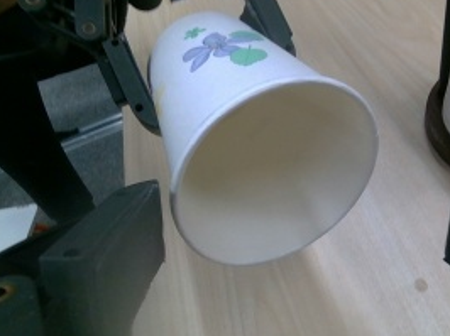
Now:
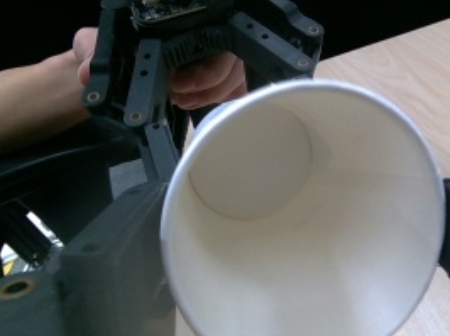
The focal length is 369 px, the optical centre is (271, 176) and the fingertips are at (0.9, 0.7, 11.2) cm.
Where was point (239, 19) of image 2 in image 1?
out of view
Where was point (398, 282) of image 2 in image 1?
[344, 196]
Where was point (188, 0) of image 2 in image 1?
out of view
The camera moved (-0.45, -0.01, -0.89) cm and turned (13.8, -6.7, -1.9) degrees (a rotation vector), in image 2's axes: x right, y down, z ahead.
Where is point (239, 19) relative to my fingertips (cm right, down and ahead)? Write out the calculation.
Match in image 1: out of view, so can't triangulate
Depth ≈ 17.6 cm
Right of the camera = (x − centre x) × depth / focal length = (239 − 271) × 17.6 / 369 = -1.5 cm
Down from the camera = (y − centre y) × depth / focal length = (19 − 176) × 17.6 / 369 = -7.5 cm
Offset = (right, down, depth) − fingertips = (-1.5, -7.5, 17.6) − (0.9, 0.7, 11.2) = (-2.4, -8.2, 6.4) cm
Is that point where the fingertips would close? no
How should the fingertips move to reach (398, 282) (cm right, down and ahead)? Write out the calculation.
Match in image 1: (344, 196)
Lens distortion: small, but the shift is too small to rely on once the turn is undone
Depth ≈ 10.1 cm
Right of the camera = (x − centre x) × depth / focal length = (398 − 271) × 10.1 / 369 = 3.5 cm
Down from the camera = (y − centre y) × depth / focal length = (282 − 176) × 10.1 / 369 = 2.9 cm
Offset = (right, down, depth) − fingertips = (3.5, 2.9, 10.1) − (0.9, 0.7, 11.2) = (2.6, 2.2, -1.1) cm
Is that point where the fingertips would close? no
